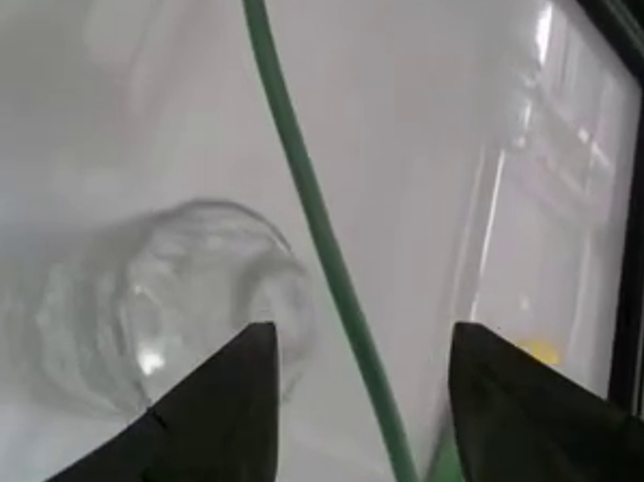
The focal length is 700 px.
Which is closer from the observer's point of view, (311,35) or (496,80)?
(311,35)

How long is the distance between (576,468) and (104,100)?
232 millimetres

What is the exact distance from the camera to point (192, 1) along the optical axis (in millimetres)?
293

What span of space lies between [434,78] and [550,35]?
15.5 centimetres

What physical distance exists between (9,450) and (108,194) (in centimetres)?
9.5

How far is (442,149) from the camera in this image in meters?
0.401

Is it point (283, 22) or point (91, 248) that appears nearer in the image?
point (91, 248)

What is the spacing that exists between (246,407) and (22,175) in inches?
7.43

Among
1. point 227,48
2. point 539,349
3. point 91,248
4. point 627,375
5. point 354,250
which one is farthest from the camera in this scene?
point 627,375

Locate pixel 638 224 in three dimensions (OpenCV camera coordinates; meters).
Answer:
(0.246, -0.013, 0.550)

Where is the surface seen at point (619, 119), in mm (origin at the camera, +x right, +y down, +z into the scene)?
(240, -99, 570)

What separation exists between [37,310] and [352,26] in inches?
8.55

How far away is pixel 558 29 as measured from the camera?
0.517 meters

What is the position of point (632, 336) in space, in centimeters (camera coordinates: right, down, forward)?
(22.7, 7.0, 51.7)

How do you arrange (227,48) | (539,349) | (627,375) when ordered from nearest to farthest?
(227,48), (539,349), (627,375)

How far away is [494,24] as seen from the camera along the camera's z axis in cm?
45.7

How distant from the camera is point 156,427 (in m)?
0.070

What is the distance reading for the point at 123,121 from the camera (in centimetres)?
26.4

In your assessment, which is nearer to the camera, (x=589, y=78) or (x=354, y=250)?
(x=354, y=250)

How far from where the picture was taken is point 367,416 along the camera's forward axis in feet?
1.092

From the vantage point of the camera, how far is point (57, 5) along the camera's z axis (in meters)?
0.251

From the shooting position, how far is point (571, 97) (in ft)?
1.696
